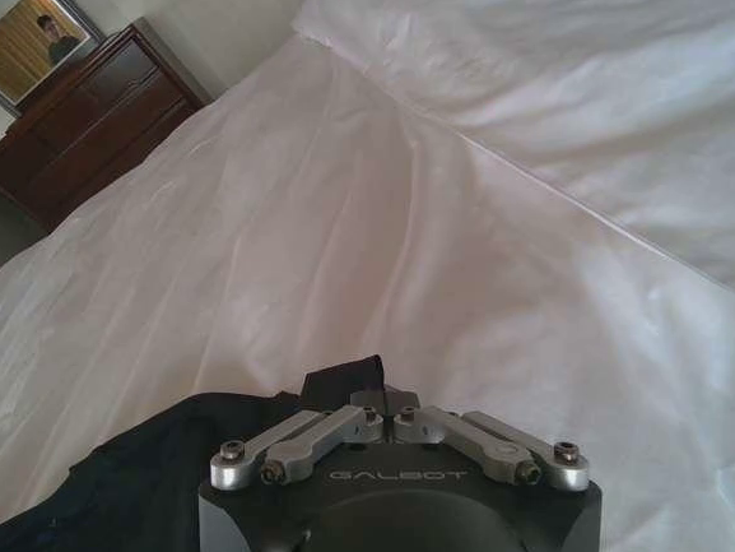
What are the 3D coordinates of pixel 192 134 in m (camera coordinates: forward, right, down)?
(1.144, -0.403, -0.326)

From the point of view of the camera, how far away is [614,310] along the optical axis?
26.2 cm

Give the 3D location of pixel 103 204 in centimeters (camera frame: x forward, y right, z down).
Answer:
(117.7, -63.1, -17.1)

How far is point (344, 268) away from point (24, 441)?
44.5 centimetres

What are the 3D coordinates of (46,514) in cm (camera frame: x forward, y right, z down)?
(40.6, -27.0, 20.1)

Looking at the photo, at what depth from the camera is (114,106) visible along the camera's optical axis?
8.448 ft

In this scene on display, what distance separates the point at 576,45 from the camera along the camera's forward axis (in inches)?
14.84

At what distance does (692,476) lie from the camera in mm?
198

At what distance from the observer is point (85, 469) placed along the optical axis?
1.326 ft

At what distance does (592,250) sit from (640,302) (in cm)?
4.3

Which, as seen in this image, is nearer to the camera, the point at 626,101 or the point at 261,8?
the point at 626,101

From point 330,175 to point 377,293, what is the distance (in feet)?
0.757

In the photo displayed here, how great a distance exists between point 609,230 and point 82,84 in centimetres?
286.3

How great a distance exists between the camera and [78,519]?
1.278 ft

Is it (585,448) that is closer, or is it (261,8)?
(585,448)

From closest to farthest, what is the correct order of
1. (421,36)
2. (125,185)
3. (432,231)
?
(432,231) < (421,36) < (125,185)

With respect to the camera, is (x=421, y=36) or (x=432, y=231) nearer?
(x=432, y=231)

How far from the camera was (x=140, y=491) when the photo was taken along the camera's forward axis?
369 millimetres

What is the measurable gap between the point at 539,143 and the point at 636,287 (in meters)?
0.135

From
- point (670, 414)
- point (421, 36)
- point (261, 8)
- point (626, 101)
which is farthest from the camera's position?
point (261, 8)

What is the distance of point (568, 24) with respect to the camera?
400 mm

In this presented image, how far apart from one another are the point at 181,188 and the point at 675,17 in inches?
29.99

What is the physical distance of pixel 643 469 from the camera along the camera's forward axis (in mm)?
204
